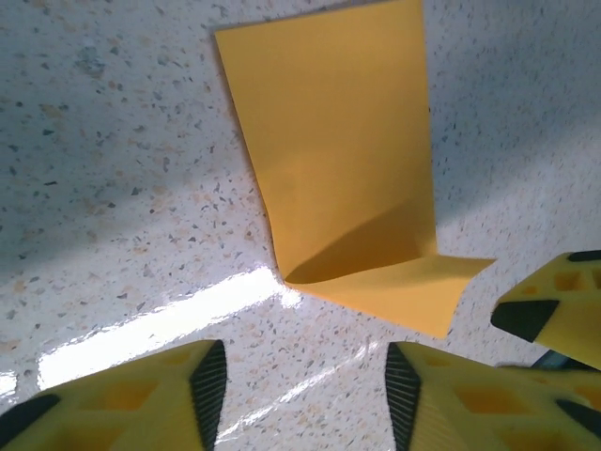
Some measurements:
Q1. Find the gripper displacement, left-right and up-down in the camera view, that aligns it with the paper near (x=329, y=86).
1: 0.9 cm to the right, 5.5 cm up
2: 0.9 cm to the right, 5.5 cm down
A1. 1

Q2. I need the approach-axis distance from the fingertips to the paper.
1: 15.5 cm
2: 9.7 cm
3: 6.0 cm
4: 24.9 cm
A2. 2

